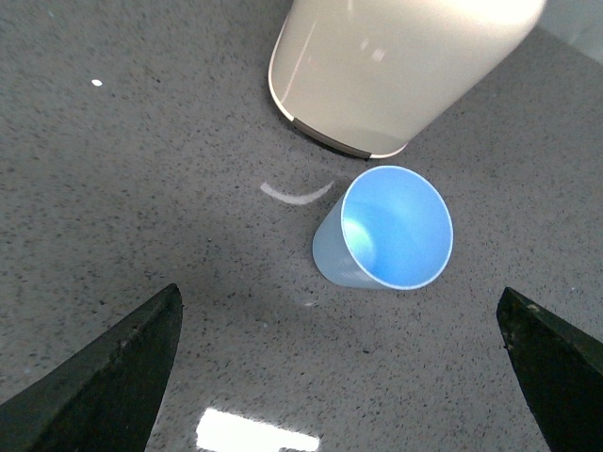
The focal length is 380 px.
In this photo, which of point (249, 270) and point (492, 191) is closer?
point (249, 270)

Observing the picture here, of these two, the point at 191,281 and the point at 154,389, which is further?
the point at 191,281

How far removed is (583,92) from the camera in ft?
1.572

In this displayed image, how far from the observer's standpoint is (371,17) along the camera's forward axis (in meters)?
0.201

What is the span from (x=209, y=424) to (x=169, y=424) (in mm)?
25

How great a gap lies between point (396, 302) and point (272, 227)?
0.118 m

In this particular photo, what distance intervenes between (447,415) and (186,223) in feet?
0.810

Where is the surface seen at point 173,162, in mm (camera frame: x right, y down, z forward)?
(-94, -51, 279)

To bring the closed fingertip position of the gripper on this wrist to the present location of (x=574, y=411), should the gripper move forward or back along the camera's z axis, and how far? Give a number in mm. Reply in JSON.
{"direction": "back", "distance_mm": 26}

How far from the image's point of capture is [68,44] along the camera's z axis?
0.916ft

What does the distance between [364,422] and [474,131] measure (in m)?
0.306

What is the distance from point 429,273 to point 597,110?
42.9cm

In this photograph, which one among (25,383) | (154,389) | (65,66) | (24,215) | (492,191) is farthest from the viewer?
(492,191)

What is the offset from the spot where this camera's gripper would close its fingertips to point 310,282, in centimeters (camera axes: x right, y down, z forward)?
(-0.3, 2.0, 18.5)

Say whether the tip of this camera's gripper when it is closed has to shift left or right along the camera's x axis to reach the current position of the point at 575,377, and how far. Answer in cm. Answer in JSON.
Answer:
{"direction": "right", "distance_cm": 4.5}

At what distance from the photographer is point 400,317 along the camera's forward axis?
11.95 inches

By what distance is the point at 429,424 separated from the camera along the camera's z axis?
28.3cm

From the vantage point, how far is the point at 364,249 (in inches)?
11.95

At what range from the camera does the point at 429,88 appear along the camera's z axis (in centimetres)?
23.4

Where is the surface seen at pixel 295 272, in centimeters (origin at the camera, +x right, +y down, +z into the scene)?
(-0.4, 3.1, 28.6)

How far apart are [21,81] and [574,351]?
1.110 feet

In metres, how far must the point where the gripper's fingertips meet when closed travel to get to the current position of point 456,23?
0.169

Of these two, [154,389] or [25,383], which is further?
[25,383]

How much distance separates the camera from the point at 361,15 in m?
0.202

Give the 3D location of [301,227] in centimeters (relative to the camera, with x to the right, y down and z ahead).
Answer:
(0.1, -0.3, 29.8)

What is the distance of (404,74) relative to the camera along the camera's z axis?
227mm

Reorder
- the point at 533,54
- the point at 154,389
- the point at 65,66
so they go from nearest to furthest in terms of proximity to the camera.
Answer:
the point at 154,389, the point at 65,66, the point at 533,54
